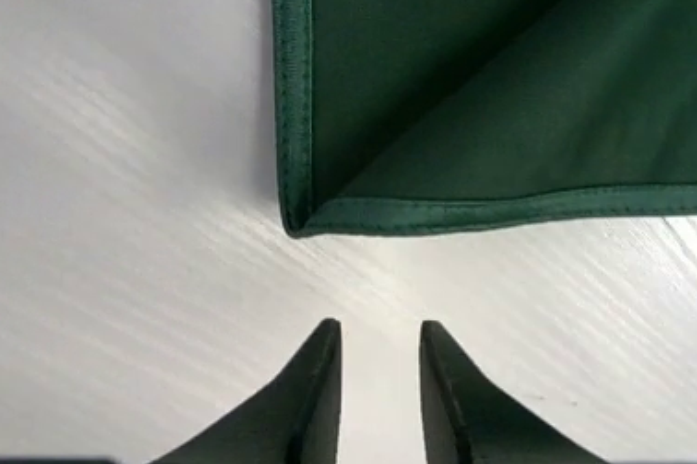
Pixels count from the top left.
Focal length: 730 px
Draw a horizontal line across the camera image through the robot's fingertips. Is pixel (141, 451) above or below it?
below
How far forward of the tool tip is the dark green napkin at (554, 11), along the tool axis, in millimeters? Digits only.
59
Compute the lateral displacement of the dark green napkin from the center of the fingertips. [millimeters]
right by 39
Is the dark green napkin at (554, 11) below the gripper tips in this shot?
no
